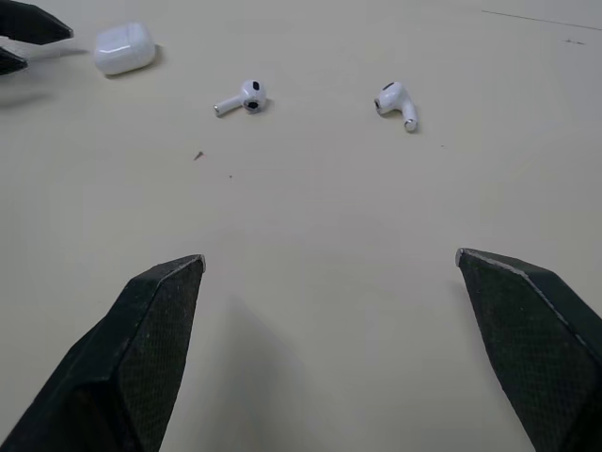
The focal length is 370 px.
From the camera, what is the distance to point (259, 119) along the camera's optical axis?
194mm

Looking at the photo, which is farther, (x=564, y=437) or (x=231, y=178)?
(x=231, y=178)

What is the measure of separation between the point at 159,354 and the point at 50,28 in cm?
29.9

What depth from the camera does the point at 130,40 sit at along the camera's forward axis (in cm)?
23.7

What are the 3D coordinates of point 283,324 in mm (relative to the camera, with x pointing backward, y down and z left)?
(-121, 32, 7)

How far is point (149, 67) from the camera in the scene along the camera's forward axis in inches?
9.51

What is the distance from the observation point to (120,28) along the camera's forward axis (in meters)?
0.248

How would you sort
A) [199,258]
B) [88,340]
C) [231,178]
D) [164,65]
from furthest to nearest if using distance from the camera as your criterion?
[164,65] > [231,178] > [199,258] > [88,340]

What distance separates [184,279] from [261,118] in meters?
0.128

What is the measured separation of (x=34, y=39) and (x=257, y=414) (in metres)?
0.311

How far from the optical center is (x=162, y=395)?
0.228ft

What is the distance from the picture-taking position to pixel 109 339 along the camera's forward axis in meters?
0.060

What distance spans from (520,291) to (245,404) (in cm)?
7.7

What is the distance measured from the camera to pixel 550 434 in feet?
0.209

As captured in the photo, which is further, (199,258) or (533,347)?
(199,258)

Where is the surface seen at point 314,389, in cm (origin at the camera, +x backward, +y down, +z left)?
(-10.8, 4.8, -0.3)

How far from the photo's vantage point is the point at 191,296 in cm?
9.1

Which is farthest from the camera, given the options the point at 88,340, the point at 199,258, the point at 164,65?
the point at 164,65

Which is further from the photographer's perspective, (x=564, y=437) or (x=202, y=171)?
(x=202, y=171)

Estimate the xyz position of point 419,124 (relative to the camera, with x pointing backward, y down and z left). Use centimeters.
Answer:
(-17.9, -5.1, -5.7)

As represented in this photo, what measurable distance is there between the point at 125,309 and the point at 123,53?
227mm

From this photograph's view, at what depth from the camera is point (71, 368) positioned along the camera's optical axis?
5.7 cm

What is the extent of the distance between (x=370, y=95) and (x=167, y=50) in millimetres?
151
